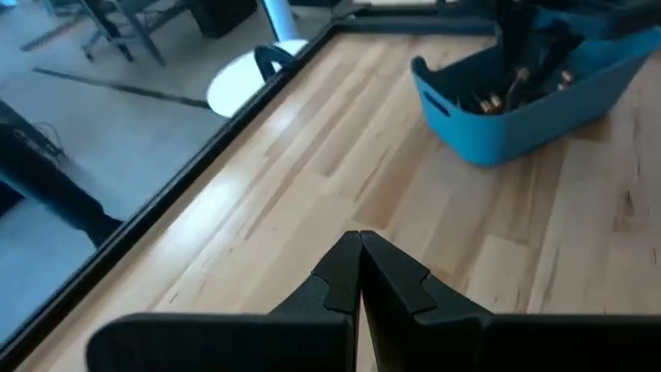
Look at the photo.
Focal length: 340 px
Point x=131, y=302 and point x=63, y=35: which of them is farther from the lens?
point x=63, y=35

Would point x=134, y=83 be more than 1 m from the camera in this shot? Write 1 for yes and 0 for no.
1

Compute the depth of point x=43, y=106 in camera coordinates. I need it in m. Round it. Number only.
3.1

